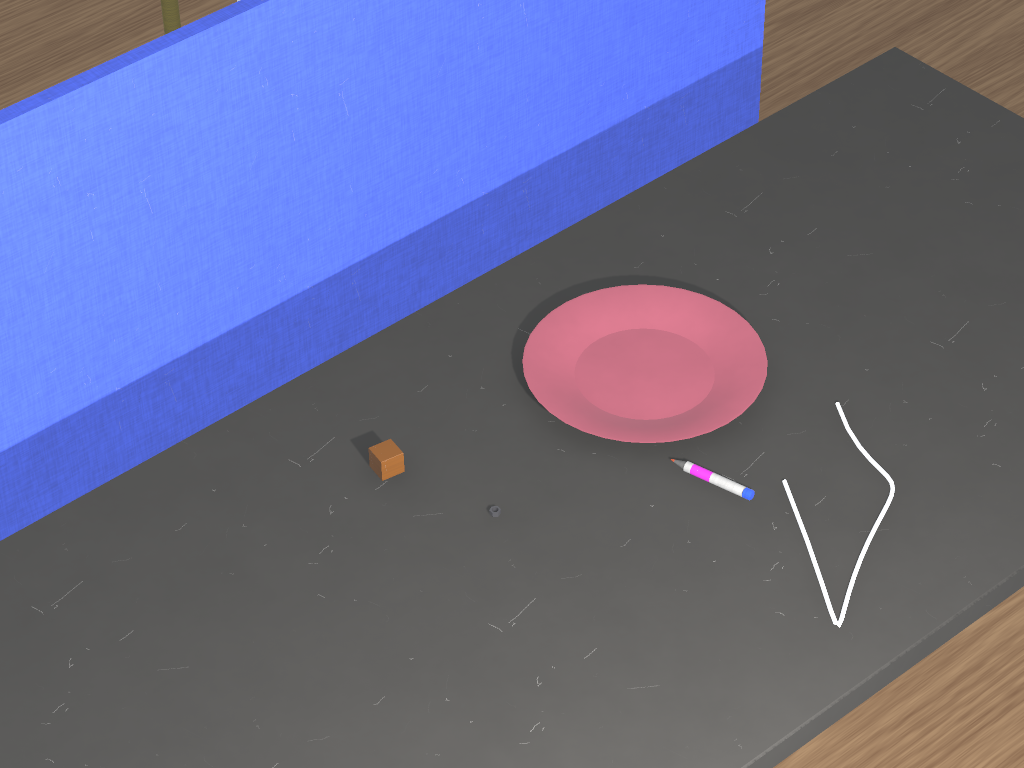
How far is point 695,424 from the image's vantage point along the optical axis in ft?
8.44

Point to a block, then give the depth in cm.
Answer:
(386, 459), 252.5 cm

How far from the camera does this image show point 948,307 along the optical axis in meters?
2.72

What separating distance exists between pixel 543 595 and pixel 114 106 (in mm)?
654

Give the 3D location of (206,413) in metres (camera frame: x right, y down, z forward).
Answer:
(-0.336, 0.032, 2.931)

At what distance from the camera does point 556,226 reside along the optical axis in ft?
10.47

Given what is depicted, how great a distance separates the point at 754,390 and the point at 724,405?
1.34 inches

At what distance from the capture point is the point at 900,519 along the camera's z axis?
248.9cm

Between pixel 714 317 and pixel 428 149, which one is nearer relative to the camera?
pixel 714 317

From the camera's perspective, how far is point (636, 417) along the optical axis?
2597 mm

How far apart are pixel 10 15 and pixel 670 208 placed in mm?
1941

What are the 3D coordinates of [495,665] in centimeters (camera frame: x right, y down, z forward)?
(-1.5, 24.9, 235.5)

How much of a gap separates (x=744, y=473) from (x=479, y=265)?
2.232 feet

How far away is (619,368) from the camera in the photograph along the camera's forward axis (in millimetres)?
2653

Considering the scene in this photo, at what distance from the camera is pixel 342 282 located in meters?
2.98

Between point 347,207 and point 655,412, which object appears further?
point 347,207

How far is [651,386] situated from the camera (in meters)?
2.63

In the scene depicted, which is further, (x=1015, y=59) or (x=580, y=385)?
(x=1015, y=59)
